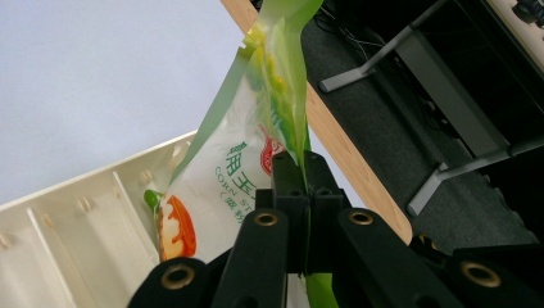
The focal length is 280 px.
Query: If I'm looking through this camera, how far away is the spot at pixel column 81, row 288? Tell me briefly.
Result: Estimated at 20.0 cm.
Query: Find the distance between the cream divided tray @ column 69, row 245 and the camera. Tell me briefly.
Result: Roughly 20.7 cm.
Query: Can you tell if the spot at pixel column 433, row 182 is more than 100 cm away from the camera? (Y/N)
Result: Y
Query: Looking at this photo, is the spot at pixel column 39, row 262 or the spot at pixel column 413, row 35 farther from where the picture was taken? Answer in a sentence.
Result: It would be the spot at pixel column 413, row 35.
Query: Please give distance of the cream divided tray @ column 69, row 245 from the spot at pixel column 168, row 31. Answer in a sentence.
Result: It comes to 25.1 cm.
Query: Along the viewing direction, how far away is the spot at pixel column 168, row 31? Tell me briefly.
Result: Estimated at 33.2 cm.
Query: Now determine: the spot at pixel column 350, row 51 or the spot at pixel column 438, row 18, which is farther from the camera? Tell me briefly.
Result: The spot at pixel column 350, row 51, by depth.
